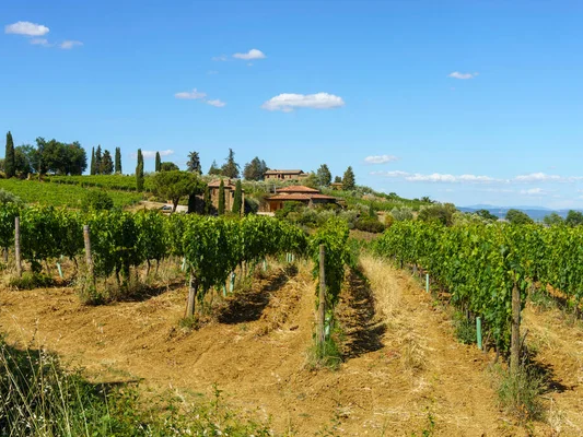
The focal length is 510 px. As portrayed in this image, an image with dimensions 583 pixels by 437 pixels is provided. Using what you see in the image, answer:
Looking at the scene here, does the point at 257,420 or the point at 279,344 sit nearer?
the point at 257,420

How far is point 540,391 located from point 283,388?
3.58 meters

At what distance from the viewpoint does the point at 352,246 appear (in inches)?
1012

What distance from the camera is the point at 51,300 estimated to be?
11480 millimetres

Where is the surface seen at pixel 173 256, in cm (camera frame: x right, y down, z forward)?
(-360, 115, 1550)

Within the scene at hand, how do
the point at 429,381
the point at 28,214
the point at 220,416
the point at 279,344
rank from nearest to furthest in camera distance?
the point at 220,416 → the point at 429,381 → the point at 279,344 → the point at 28,214

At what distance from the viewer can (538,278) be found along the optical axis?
14513 mm

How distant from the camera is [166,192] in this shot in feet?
186

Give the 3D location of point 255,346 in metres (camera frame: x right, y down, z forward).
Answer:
(-0.63, 2.23, 8.87)

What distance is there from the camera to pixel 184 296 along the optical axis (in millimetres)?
12316

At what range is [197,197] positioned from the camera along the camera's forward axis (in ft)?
196

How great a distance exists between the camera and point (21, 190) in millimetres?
54940

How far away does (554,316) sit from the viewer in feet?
39.1

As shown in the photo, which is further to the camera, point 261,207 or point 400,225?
point 261,207

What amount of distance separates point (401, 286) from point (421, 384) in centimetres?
880

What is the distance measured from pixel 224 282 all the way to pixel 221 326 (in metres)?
1.48

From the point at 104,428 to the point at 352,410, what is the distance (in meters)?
3.41

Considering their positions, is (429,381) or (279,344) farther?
(279,344)

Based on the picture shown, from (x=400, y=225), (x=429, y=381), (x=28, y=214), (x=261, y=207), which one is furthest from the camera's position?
(x=261, y=207)

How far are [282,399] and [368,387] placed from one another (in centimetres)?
124

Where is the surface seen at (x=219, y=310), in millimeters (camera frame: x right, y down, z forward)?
(-1549, 1983, 10940)

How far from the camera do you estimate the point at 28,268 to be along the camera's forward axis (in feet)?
49.3

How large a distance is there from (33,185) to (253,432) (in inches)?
2603
